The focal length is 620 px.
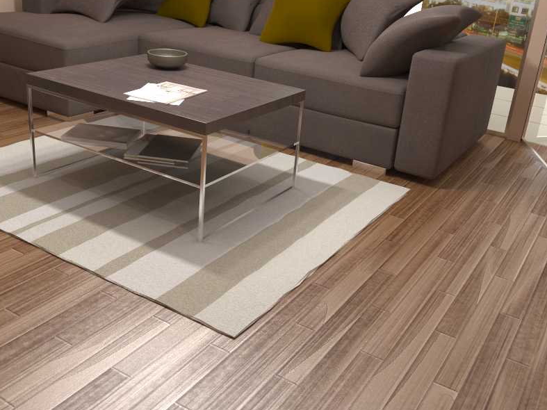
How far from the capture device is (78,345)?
6.68 feet

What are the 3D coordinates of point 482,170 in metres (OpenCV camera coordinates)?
(1.34, -0.22, 3.96)

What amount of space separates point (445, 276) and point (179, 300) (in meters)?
1.15

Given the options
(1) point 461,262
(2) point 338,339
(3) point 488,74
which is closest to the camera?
(2) point 338,339

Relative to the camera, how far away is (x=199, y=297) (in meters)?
2.34

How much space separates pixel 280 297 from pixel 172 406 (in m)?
0.69

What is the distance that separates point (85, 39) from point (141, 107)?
5.44 feet

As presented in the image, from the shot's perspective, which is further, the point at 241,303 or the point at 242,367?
the point at 241,303

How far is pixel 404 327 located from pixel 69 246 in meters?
1.40

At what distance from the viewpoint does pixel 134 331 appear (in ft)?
6.99

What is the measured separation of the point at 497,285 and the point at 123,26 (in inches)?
127

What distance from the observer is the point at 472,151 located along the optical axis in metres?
4.33

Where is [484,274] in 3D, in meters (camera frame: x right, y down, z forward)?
(0.92, 0.30, 2.71)

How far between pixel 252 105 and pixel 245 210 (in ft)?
1.82

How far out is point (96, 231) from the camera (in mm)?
2747

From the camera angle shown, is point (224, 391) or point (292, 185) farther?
point (292, 185)

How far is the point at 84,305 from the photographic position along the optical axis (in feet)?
7.36

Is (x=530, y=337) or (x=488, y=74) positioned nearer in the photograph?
(x=530, y=337)

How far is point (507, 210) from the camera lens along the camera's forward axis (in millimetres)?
3391

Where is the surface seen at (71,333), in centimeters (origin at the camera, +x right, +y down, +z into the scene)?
(-68, 43, 209)

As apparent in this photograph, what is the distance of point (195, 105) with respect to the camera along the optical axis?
2.73m

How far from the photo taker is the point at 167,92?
288cm

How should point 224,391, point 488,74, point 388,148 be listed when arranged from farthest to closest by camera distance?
point 488,74 > point 388,148 > point 224,391
